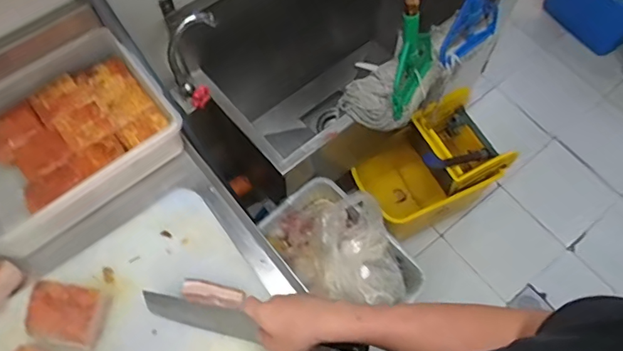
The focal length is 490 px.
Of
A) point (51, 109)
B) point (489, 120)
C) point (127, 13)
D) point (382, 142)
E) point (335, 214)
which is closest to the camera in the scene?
point (51, 109)

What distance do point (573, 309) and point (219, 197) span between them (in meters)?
0.56

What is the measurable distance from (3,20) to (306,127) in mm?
829

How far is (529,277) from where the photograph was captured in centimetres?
159.0

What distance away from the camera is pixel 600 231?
5.430 ft

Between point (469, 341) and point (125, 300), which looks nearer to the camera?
point (469, 341)

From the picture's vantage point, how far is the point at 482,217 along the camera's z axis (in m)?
1.67

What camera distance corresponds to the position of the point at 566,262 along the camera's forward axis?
159.3 cm

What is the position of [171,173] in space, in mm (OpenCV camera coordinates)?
(-241, -4, 840)

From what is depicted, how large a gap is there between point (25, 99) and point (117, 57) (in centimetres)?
17.2

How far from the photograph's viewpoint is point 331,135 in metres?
1.04

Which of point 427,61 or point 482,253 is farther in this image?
point 482,253

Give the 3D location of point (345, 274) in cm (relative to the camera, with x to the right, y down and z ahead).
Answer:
(7.2, 21.2, 105.1)

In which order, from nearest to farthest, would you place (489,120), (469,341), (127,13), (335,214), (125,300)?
(469,341) < (125,300) < (127,13) < (335,214) < (489,120)

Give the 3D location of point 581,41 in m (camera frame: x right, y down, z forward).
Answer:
(1.036, -0.513, 1.874)

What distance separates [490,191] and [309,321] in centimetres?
125.8

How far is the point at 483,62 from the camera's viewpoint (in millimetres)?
1822

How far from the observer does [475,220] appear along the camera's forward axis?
1.66 meters

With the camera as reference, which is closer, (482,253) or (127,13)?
(127,13)

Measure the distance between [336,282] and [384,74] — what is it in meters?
0.46

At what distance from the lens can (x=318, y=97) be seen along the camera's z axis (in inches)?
59.53

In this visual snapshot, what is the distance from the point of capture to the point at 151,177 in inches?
33.15

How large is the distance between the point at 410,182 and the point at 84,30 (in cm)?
105.6
